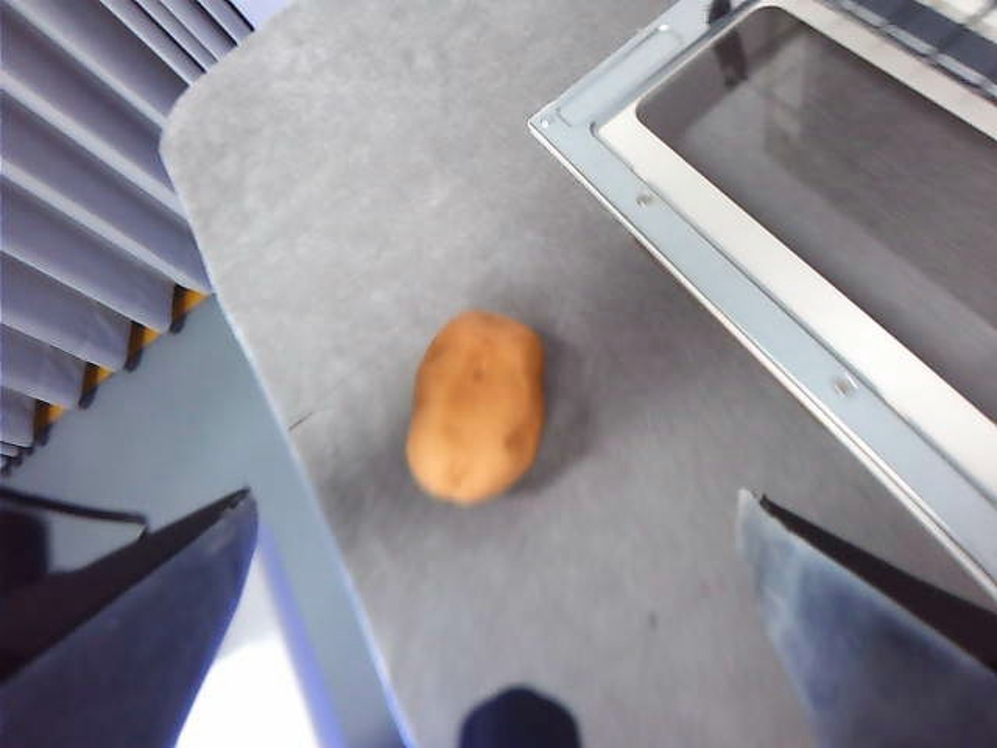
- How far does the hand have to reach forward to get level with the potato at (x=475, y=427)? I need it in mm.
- 158mm or so.
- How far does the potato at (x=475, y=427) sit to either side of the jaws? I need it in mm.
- Should be 15mm to the left.
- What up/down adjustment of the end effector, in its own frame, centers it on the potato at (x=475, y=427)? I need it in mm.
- The gripper should go 60mm down.
